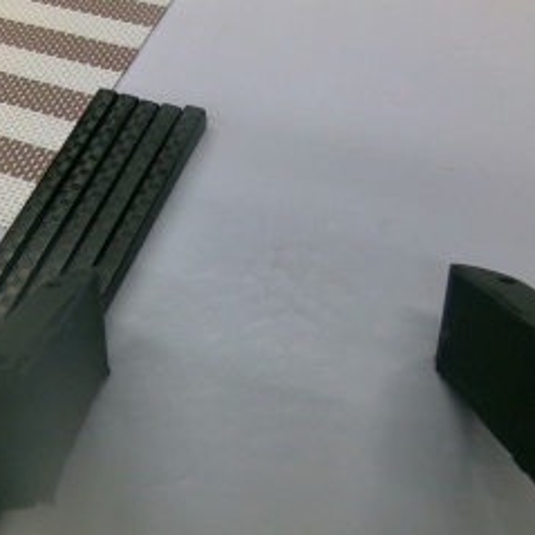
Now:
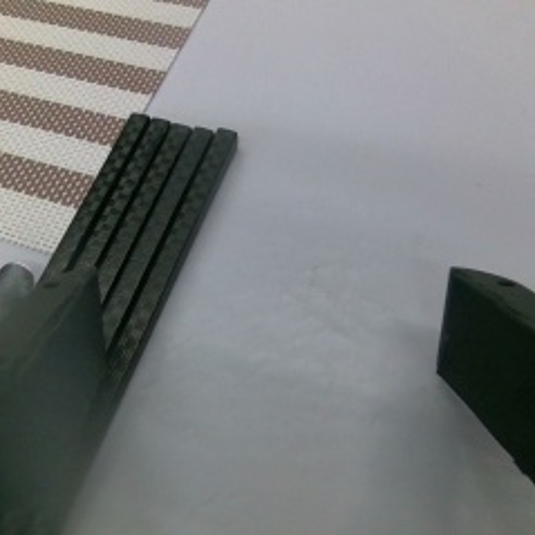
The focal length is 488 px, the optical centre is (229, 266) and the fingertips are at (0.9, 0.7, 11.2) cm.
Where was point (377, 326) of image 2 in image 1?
[341, 309]
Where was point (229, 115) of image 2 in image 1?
[200, 95]
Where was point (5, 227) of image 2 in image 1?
out of view
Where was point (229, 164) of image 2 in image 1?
[197, 142]
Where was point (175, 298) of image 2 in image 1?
[133, 275]
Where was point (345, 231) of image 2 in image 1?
[313, 213]
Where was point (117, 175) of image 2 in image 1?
[80, 150]
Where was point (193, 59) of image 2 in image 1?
[167, 38]
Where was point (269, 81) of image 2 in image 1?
[243, 62]
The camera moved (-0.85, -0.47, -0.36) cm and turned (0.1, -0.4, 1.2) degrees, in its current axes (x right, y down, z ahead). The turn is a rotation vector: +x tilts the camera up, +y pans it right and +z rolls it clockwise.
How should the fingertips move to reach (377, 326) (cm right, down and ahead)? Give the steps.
Match in image 1: (341, 309)
Lens distortion: small
Corrected for the turn = (341, 309) rotated by (-0.1, 0.4, -1.2) degrees = (345, 308)
Shift in x = 345 - 377 = -32 px
Pixels from centre = 345 - 229 = 116 px
Depth = (focal length * move right - pixels from centre * move ahead) / shift = (488 * (-0.85) - 116 * (-0.36)) / (-32) = (-414.8 - (-41.76)) / (-32) = -373.04 / (-32) = 11.7 cm
Right of the camera = (x - centre x) * depth / focal length = (377 - 229) * 11.7 / 488 = 3.5 cm
Down from the camera = (y - centre y) * depth / focal length = (326 - 266) * 11.7 / 488 = 1.4 cm
Offset = (right, down, depth) - fingertips = (3.5, 1.4, 11.7) - (0.9, 0.7, 11.2) = (2.6, 0.7, 0.5) cm
Would closing now pinch that exact spot? maybe
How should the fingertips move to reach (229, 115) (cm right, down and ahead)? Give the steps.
Match in image 1: (200, 95)
Lens distortion: small
Corrected for the turn = (200, 95) rotated by (-0.1, 0.4, -1.2) degrees = (200, 97)
Shift in x = 200 - 229 = -29 px
Pixels from centre = 200 - 229 = -29 px
Depth = (focal length * move right - pixels from centre * move ahead) / shift = (488 * (-0.85) - (-29) * (-0.36)) / (-29) = (-414.8 - 10.44) / (-29) = -425.24 / (-29) = 14.7 cm
Right of the camera = (x - centre x) * depth / focal length = (229 - 229) * 14.7 / 488 = 0.0 cm
Down from the camera = (y - centre y) * depth / focal length = (115 - 266) * 14.7 / 488 = -4.5 cm
Offset = (right, down, depth) - fingertips = (0.0, -4.5, 14.7) - (0.9, 0.7, 11.2) = (-0.9, -5.2, 3.5) cm
Would closing now pinch that exact spot? no
